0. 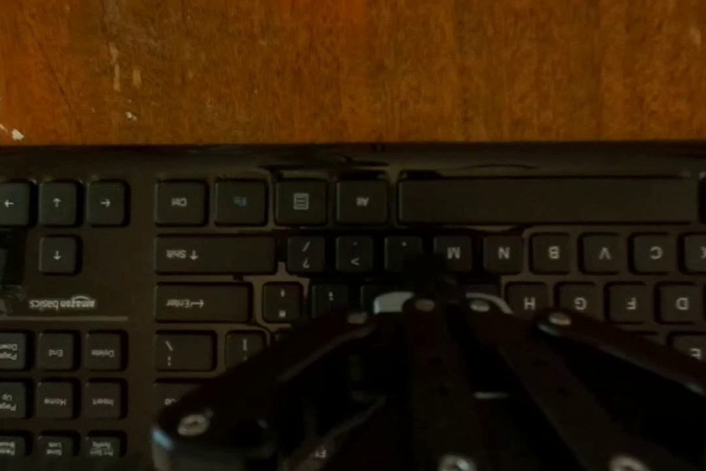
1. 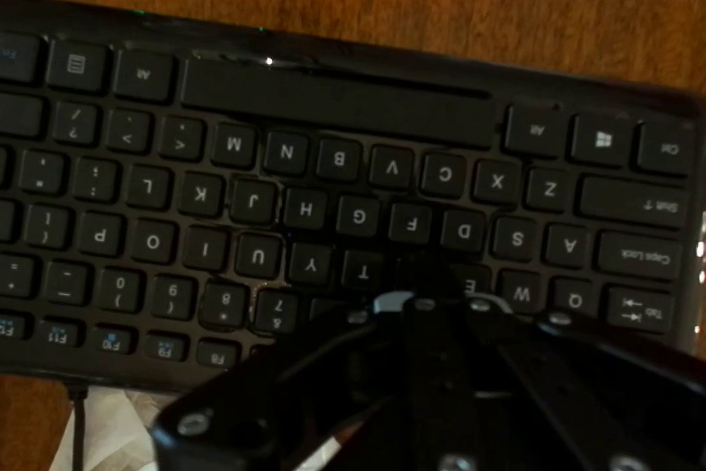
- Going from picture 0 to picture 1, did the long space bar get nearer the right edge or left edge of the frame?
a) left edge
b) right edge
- a)
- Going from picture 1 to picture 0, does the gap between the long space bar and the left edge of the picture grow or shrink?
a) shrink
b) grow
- b)
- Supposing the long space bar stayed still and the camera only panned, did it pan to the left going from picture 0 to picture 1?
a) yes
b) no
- b)
